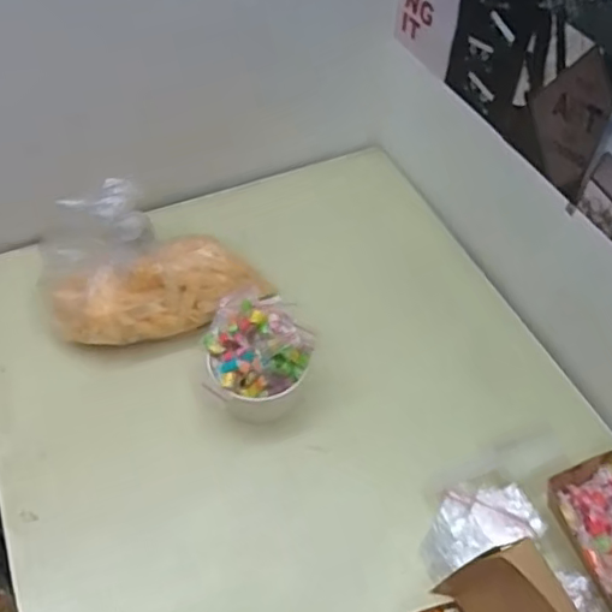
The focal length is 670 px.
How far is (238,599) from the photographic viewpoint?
0.623m

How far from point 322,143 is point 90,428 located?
1.665 ft

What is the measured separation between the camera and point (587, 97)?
1.930ft

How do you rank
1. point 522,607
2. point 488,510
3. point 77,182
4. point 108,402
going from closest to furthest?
point 522,607, point 488,510, point 108,402, point 77,182

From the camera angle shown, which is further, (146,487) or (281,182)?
(281,182)

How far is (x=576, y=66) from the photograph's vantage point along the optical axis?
58.8 centimetres

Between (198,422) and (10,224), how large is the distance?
0.379 meters

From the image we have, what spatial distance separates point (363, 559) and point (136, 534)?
217 millimetres

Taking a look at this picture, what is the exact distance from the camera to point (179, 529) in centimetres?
66.7

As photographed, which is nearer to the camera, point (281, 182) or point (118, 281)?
point (118, 281)

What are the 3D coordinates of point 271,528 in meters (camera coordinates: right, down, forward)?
(-0.033, 0.211, 0.663)

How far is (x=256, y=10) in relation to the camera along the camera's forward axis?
831 millimetres

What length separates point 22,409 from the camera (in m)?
0.718

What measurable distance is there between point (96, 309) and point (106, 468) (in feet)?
0.540

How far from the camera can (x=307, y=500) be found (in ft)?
2.214

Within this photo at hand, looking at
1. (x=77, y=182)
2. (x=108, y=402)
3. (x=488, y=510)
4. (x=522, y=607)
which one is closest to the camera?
(x=522, y=607)

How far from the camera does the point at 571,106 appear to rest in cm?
61.1

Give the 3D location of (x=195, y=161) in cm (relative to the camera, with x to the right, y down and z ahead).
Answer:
(-14.8, -19.3, 88.4)

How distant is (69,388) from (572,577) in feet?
1.730

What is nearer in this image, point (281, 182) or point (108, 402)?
point (108, 402)

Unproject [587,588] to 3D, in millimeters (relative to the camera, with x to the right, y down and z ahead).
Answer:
(246, 245, 606)

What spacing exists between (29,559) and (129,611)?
106mm

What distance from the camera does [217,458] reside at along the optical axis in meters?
0.707
